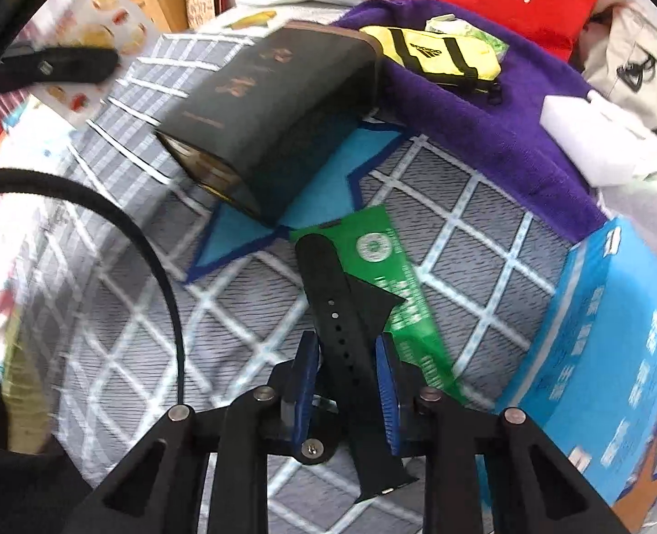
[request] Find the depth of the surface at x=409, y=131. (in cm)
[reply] It's about 16.6 cm away.
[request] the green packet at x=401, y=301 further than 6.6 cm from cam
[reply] Yep
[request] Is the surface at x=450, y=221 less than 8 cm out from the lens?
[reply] Nope
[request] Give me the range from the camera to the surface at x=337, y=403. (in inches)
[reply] I'd estimate 4.4 in.
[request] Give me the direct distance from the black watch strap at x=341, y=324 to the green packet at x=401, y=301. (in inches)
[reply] I get 1.3 in.
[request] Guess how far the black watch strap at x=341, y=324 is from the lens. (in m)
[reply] That's 0.125 m.
